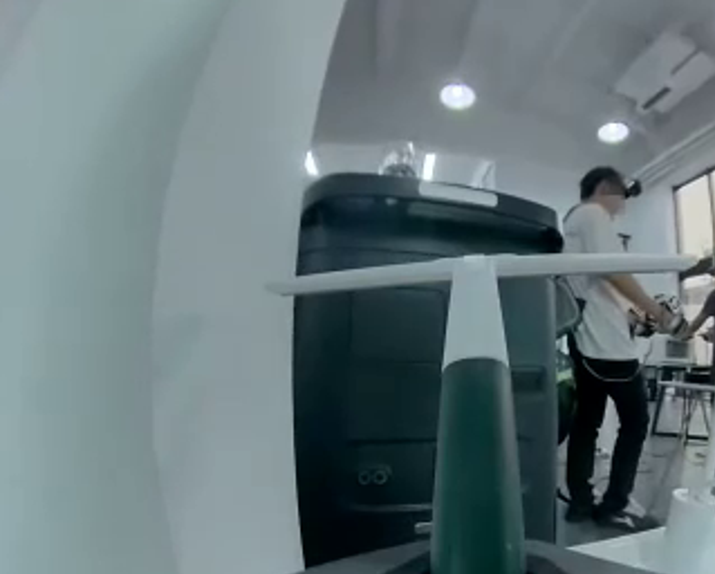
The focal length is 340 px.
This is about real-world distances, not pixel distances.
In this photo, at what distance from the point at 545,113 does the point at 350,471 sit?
623.4 cm

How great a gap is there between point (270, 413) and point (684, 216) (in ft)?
23.247

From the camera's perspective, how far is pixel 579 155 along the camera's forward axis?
5052 millimetres

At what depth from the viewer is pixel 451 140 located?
17.754ft

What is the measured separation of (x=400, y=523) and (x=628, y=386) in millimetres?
1210

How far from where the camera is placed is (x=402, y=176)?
53.0 centimetres

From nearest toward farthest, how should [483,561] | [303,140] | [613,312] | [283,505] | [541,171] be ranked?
1. [483,561]
2. [283,505]
3. [303,140]
4. [613,312]
5. [541,171]

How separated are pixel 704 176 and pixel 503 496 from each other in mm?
6807

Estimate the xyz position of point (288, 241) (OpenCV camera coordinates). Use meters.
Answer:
(-0.072, -0.048, 0.371)

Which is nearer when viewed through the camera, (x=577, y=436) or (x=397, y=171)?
(x=397, y=171)

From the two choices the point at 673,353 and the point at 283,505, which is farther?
the point at 673,353

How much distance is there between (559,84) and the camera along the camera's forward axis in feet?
14.587

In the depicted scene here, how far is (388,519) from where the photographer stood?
47.8 cm

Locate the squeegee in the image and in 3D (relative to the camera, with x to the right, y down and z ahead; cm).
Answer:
(478, 456), at (3.2, 4.6, 8.1)

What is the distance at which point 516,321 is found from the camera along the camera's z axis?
1.817 ft

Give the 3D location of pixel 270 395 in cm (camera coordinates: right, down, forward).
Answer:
(-8.5, 9.7, 31.4)

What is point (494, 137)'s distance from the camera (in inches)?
207.54

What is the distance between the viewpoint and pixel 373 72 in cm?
509.6
